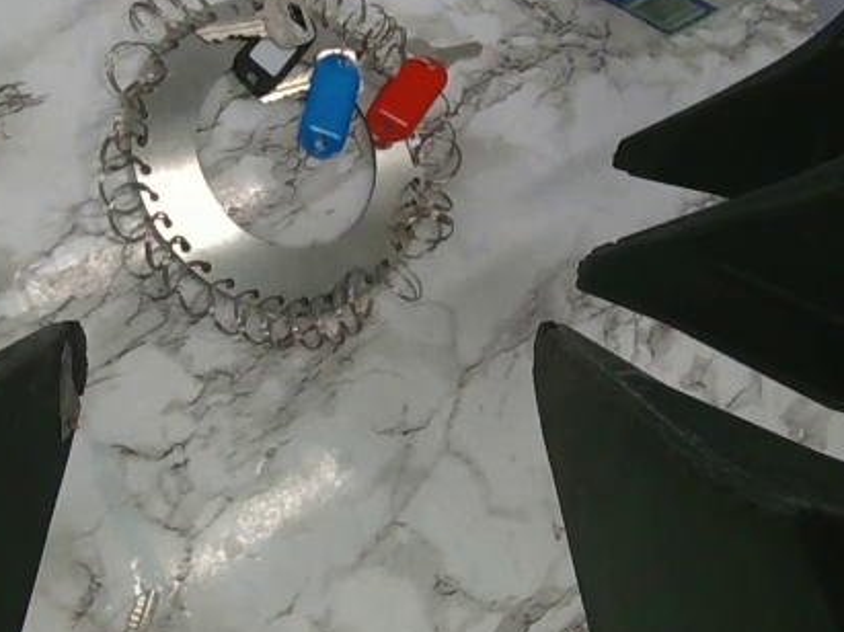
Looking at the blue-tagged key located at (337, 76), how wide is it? ~0.023 m.
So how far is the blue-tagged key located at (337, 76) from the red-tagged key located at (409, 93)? ~0.036 m.
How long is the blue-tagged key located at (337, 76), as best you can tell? ~0.049 m.
